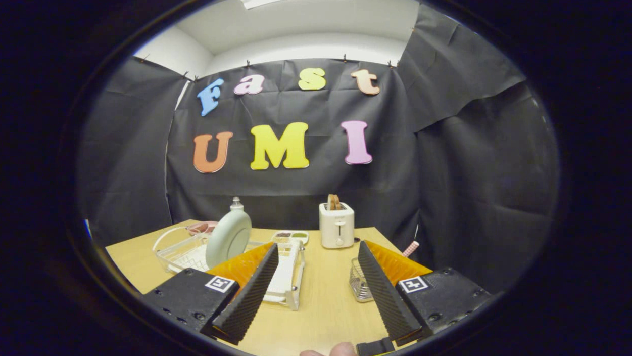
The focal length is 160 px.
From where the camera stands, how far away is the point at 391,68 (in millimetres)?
970

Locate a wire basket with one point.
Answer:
(360,285)

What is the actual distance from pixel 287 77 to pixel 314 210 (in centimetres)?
108.9

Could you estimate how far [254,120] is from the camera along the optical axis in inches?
37.07

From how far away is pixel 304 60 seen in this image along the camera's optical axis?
0.991 metres

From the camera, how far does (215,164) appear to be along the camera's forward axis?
902mm

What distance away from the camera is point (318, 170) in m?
0.944

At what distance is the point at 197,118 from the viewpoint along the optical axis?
87.9cm

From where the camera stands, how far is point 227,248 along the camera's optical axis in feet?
0.873

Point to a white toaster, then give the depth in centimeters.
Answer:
(336, 225), 55.2 centimeters

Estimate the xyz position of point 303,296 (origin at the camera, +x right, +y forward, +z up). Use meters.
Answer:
(-0.030, 0.264, -0.299)

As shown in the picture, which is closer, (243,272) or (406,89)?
(243,272)

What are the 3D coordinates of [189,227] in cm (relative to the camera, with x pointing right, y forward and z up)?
(-67.9, 62.3, -29.3)

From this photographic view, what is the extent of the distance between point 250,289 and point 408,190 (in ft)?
3.465

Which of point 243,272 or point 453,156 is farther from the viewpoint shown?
point 453,156

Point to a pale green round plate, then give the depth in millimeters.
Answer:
(228, 238), 272 millimeters

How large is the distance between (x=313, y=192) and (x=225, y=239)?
2.249ft

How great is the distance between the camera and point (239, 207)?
0.648 metres

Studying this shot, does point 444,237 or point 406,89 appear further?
point 406,89

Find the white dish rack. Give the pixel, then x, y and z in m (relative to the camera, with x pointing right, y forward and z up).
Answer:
(289, 277), at (-0.057, 0.267, -0.231)

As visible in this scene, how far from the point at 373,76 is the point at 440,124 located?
71.6cm
